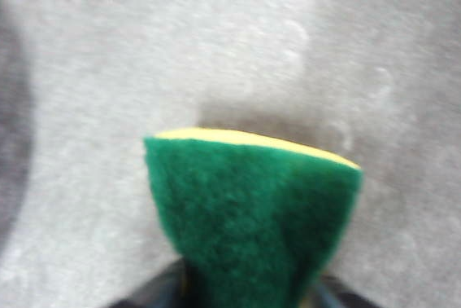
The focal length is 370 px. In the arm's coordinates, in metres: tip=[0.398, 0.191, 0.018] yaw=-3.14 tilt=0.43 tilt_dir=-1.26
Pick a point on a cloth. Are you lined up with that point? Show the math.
Cloth: pixel (253, 244)
Where the gripper would land: (243, 265)
Error right in the image ≈ 0.006 m
Error up in the image ≈ 0.010 m
Image right, in the arm's axes = (cos(yaw), sin(yaw)) = (cos(-3.14), sin(-3.14)) = (-1.000, -0.002)
Image up, in the arm's axes = (-sin(yaw), cos(yaw)) = (0.002, -1.000)
Move = error right * image right + error up * image up = 0.006 * (-1.000, -0.002) + 0.010 * (0.002, -1.000) = (-0.006, -0.010) m
New position = tip + move = (0.398, 0.191) + (-0.006, -0.010) = (0.392, 0.181) m
Distance to move = sqrt((-0.006)^2 + (-0.010)^2) = 0.012 m
Lined up (within 0.02 m)? 0.012 < 0.02, so yes
